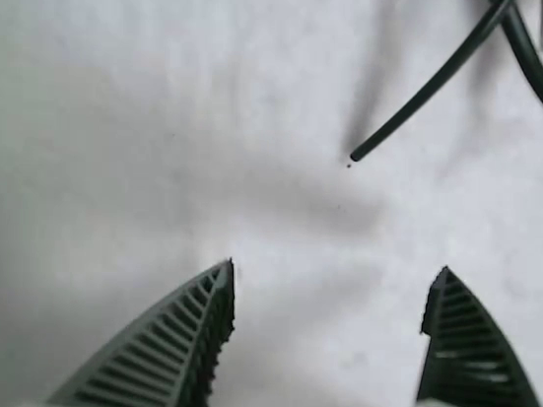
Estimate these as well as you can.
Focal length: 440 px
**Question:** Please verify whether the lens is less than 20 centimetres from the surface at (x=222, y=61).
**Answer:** Yep.

